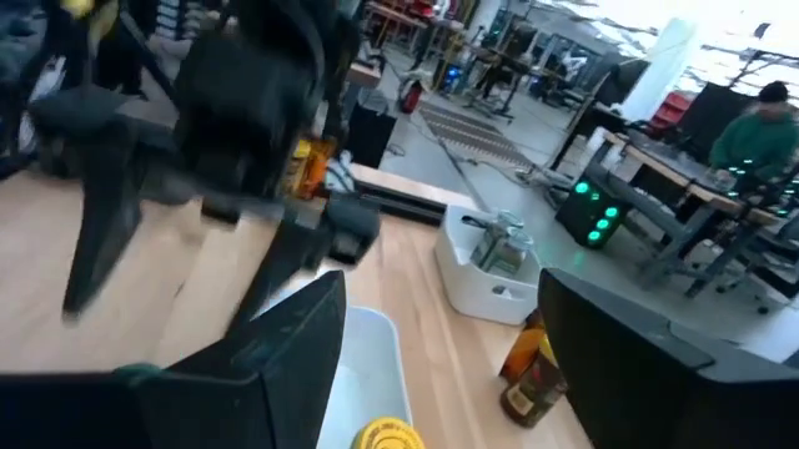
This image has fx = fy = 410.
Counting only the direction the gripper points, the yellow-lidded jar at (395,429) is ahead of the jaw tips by 103 mm.
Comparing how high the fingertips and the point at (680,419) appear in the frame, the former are higher.
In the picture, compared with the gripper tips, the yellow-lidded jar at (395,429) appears lower.
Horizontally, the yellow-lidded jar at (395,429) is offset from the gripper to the left.
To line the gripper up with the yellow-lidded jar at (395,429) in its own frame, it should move 13 mm left and 163 mm down.
